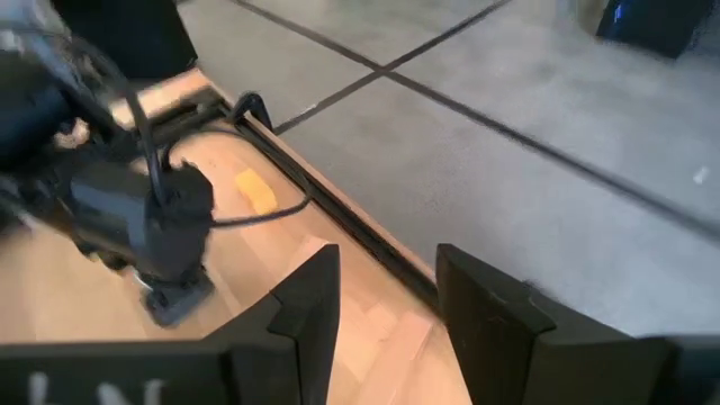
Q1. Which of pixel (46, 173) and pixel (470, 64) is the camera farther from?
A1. Pixel (470, 64).

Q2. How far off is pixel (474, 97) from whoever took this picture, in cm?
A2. 202 cm.

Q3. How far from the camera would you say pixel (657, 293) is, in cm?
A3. 123 cm.

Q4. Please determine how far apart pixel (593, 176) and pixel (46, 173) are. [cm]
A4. 182 cm.

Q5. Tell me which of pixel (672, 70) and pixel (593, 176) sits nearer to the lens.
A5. Pixel (593, 176).

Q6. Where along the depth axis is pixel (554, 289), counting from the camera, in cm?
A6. 127 cm.

